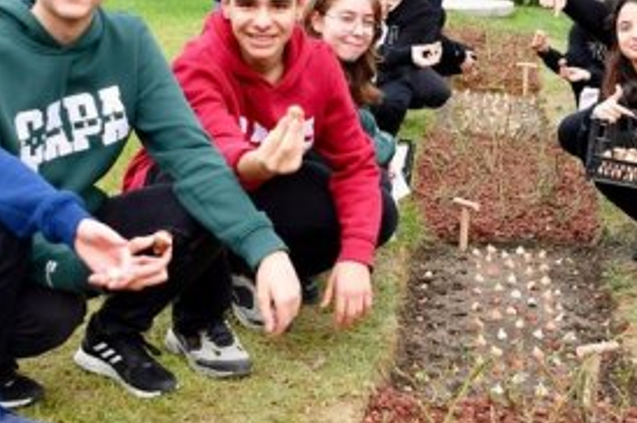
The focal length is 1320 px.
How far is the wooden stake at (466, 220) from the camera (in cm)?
568.2
